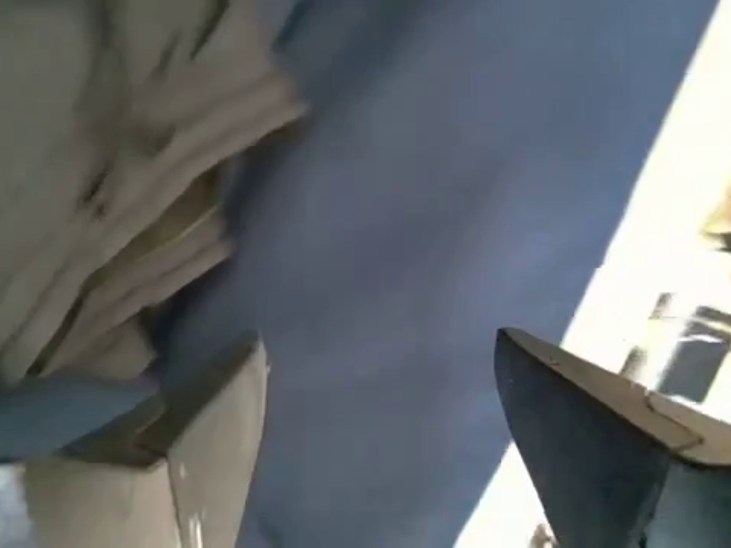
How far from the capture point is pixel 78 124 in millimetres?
199

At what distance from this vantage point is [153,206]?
0.228 metres

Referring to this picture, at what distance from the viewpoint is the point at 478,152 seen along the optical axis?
23.9 cm

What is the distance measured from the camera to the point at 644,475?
6.3 centimetres

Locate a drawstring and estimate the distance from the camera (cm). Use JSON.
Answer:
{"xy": [43, 198], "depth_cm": 19.5}

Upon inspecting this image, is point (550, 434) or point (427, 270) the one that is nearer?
point (550, 434)

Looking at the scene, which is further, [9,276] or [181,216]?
[181,216]

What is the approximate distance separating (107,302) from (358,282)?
0.129m

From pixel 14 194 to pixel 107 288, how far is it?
6.3 cm

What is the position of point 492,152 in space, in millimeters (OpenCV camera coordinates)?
(59, -57, 237)

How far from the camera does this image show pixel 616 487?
69 mm

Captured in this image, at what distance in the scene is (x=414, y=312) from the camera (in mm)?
252

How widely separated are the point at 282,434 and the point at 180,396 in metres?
0.223

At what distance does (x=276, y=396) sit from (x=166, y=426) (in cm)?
22.9

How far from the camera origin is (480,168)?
0.239m

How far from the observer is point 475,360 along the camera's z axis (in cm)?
24.5

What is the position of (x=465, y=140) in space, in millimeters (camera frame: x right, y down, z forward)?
(47, -64, 241)

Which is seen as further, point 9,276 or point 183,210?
point 183,210
